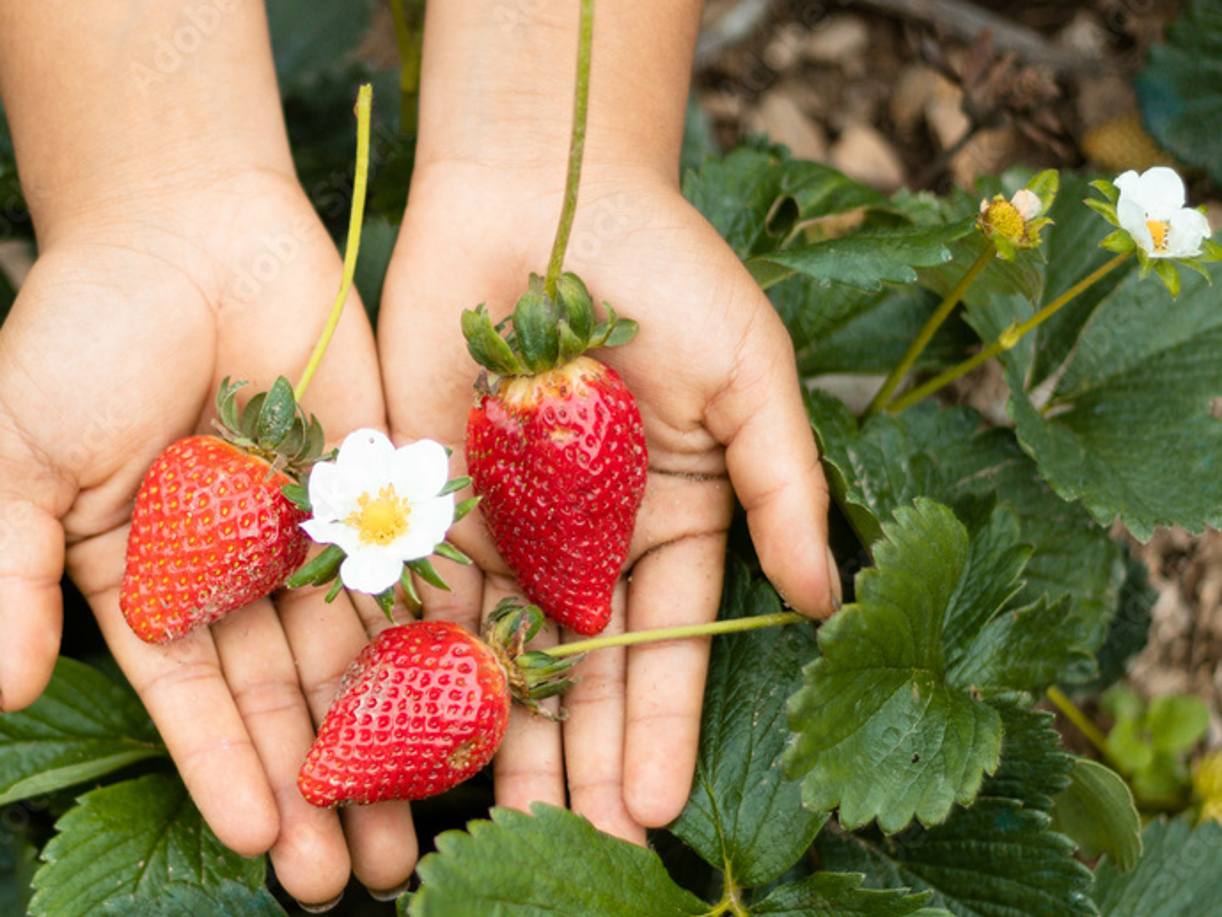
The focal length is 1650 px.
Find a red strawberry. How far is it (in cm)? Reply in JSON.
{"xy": [556, 453], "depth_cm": 27.2}
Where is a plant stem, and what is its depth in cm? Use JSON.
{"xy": [350, 242], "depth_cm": 28.4}
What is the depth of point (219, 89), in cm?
33.2
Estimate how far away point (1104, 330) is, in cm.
32.1
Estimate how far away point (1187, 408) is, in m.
0.31
